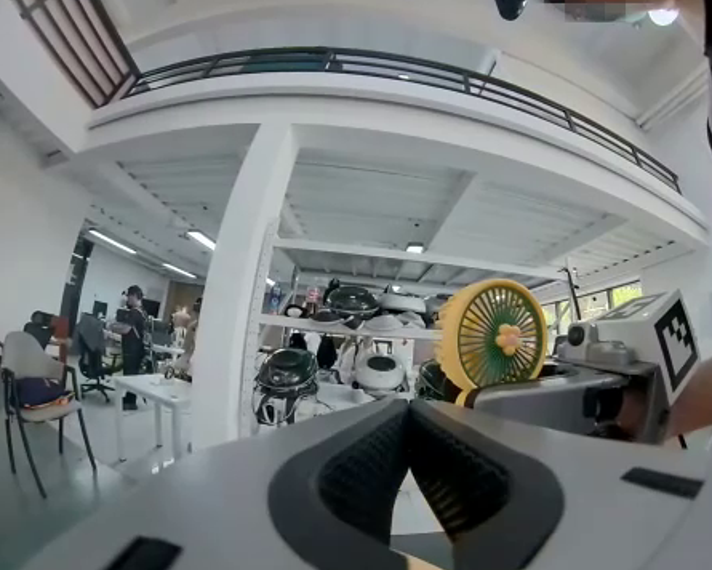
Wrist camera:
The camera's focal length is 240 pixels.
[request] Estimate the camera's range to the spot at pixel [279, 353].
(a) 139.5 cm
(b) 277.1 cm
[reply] a
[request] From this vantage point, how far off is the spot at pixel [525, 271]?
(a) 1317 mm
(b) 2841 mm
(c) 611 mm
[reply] a
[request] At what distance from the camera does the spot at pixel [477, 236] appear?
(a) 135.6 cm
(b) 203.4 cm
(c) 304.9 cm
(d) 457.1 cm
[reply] c
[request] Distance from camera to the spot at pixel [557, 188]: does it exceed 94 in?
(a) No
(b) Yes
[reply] a
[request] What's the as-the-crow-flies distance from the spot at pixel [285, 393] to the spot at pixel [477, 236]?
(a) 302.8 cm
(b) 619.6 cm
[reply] a
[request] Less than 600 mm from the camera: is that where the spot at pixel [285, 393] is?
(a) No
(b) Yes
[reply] a
